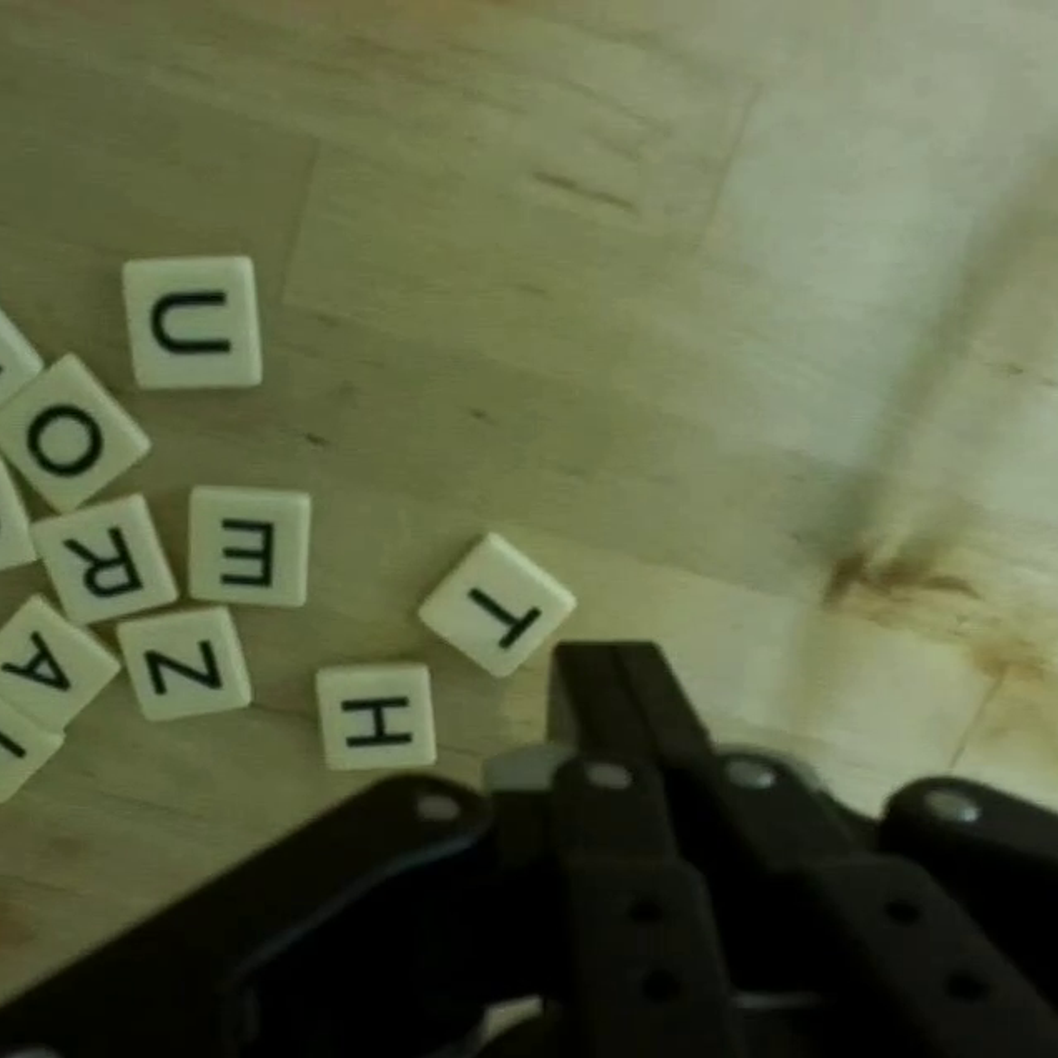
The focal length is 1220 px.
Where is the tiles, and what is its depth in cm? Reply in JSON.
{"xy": [107, 558], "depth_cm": 19.3}
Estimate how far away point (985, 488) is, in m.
0.188
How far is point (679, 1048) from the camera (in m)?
0.080
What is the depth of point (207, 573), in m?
0.194
